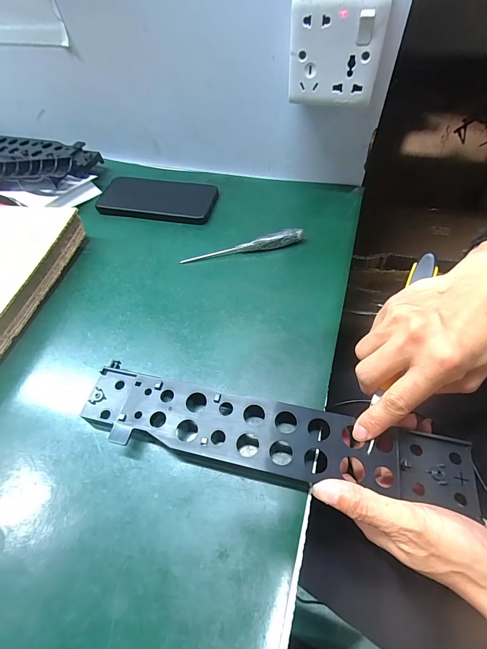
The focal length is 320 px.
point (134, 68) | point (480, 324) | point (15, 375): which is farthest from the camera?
point (134, 68)

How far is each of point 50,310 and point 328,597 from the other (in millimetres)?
425

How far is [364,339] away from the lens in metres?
0.254

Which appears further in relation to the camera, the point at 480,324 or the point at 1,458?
the point at 1,458

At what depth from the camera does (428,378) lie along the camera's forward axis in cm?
20.5

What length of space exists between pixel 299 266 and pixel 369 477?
23.9 cm

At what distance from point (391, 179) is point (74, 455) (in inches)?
38.97

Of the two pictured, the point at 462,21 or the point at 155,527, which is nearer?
the point at 155,527

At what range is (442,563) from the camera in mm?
192

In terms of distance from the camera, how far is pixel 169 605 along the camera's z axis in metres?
0.210

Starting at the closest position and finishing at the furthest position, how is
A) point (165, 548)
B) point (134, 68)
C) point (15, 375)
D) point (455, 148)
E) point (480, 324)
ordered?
point (480, 324) → point (165, 548) → point (15, 375) → point (134, 68) → point (455, 148)

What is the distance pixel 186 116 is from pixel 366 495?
1.594ft

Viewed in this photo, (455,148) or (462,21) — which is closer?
(462,21)

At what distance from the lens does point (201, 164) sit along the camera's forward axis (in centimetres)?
48.6

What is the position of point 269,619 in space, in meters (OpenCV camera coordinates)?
(0.017, 0.190, 0.204)

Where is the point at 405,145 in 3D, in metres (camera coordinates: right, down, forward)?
(0.455, -0.504, 0.887)

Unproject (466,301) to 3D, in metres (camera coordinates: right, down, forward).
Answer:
(0.152, -0.016, 0.215)

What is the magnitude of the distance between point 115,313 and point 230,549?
25.5 centimetres

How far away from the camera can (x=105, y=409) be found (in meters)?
0.274

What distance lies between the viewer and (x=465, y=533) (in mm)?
194

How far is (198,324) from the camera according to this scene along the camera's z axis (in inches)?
13.37

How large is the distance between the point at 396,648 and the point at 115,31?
693 mm
